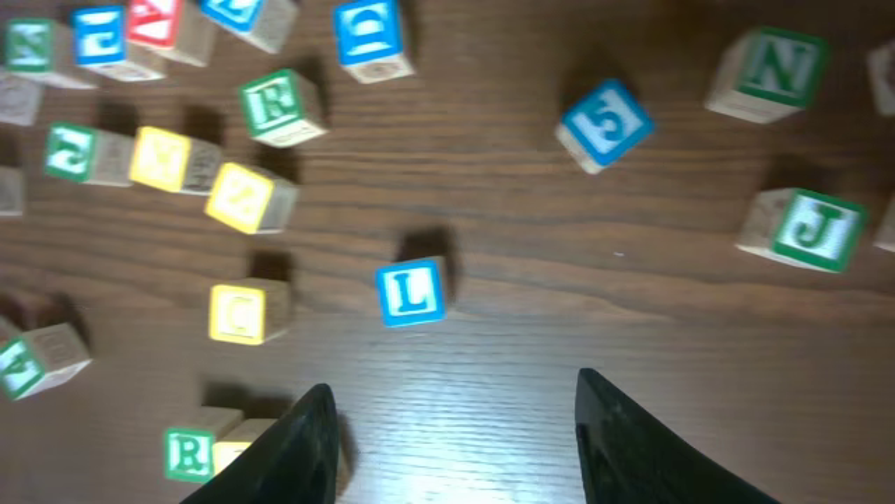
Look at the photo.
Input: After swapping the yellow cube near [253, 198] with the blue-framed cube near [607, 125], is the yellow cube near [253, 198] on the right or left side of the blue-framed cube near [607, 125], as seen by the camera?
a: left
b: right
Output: b
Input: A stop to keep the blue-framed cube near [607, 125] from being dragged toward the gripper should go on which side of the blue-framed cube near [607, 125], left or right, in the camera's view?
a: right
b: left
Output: b
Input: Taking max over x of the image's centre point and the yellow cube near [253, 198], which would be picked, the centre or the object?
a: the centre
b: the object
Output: a
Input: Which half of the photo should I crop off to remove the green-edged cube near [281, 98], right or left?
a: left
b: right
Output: a
